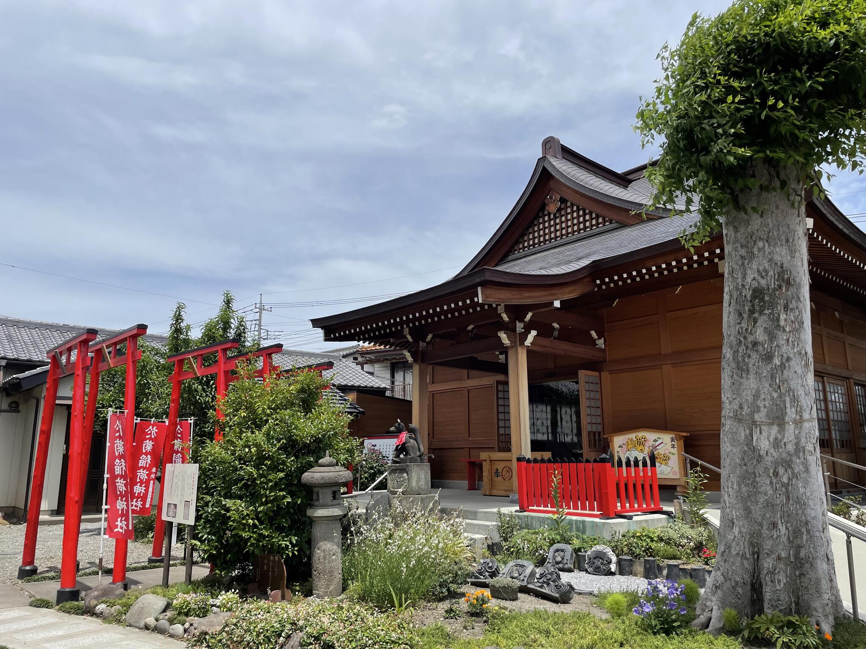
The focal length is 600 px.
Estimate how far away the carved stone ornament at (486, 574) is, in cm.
630.5
